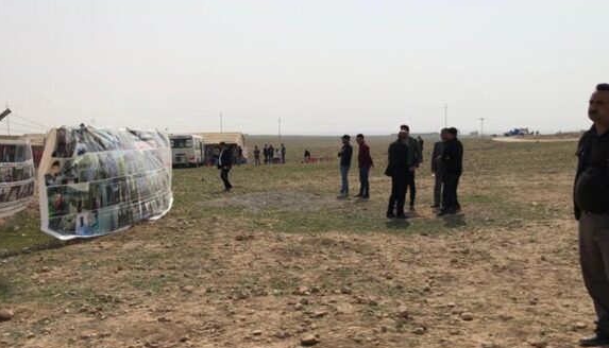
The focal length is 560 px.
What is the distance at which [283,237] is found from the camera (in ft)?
32.8

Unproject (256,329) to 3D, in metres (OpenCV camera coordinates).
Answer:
(-0.44, 1.44, 5.13)

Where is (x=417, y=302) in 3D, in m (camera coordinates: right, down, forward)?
(1.19, 1.36, 5.94)

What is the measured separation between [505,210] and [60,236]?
924 centimetres

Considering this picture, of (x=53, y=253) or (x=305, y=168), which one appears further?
(x=305, y=168)

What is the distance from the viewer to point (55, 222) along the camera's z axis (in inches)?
377

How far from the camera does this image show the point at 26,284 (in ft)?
22.5

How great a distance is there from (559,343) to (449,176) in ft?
25.7

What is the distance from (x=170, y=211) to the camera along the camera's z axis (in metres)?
14.1

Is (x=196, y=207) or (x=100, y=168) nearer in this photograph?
(x=100, y=168)

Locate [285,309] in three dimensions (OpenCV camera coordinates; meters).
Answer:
(-0.20, 1.40, 5.76)

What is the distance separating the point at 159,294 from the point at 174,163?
37473 mm

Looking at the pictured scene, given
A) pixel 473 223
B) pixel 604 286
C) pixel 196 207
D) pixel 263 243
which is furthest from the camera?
pixel 196 207

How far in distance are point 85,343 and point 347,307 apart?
8.42ft

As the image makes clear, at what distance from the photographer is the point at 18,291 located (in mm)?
6553

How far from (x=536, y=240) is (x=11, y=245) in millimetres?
9056

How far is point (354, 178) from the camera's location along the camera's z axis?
23.7 m

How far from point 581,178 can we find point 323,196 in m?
12.2

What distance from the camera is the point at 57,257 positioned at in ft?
28.1

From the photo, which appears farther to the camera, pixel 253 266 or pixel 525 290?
pixel 253 266

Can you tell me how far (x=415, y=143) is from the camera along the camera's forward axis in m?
13.3

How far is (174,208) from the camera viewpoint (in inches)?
582

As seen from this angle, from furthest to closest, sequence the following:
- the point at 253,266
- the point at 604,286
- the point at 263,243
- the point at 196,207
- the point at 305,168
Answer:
the point at 305,168
the point at 196,207
the point at 263,243
the point at 253,266
the point at 604,286
